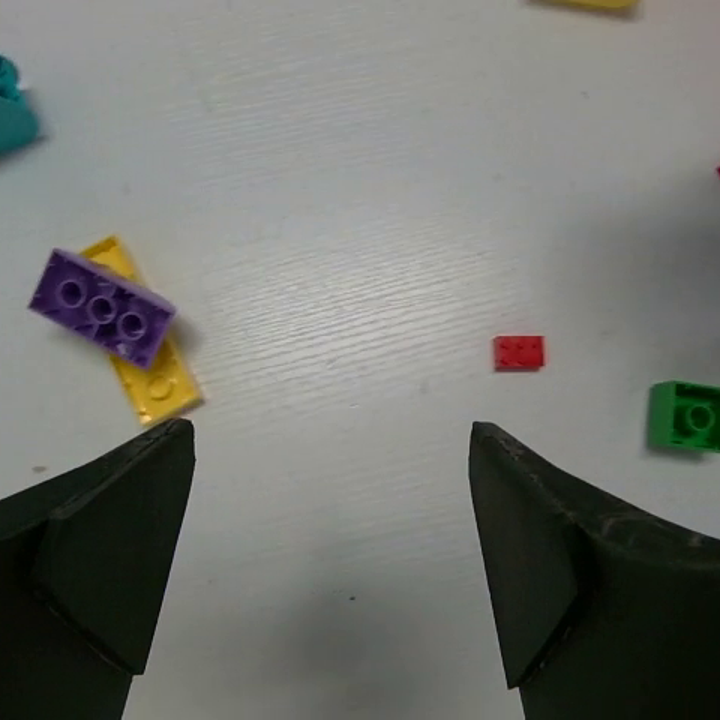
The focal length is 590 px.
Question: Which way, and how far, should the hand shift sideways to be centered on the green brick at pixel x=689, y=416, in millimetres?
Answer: right by 169 mm

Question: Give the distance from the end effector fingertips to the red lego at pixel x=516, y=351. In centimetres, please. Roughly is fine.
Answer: roughly 18 cm

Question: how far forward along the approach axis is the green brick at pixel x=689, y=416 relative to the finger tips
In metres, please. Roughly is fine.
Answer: roughly 0.08 m

